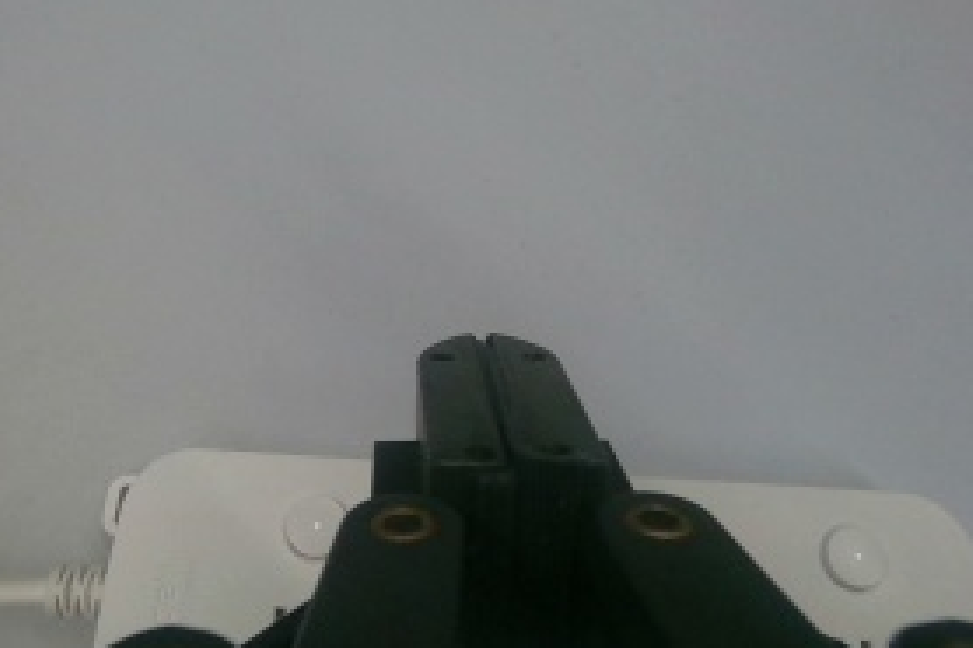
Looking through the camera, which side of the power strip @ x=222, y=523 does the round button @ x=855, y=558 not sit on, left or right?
left
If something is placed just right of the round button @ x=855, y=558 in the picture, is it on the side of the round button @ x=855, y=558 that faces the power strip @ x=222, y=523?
no
